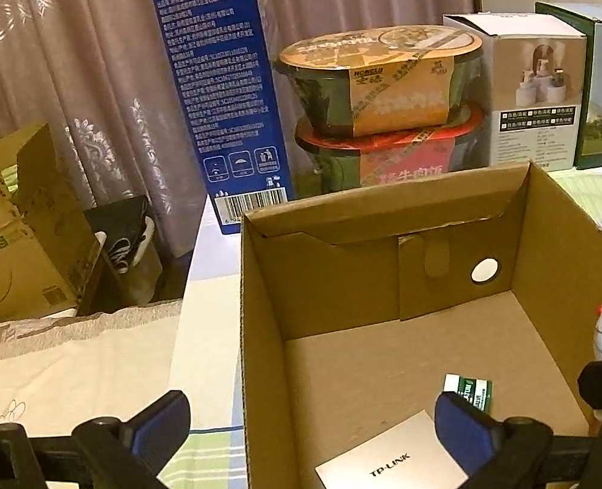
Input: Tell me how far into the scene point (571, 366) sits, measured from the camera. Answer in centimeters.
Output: approximately 27.1 cm
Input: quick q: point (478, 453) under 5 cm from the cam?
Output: nope
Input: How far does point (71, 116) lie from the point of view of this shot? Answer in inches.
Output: approximately 54.4 in
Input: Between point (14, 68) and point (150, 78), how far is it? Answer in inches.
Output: approximately 20.6 in
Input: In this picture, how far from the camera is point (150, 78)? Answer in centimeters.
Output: approximately 133.7 cm
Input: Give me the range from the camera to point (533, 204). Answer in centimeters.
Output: approximately 29.3 cm
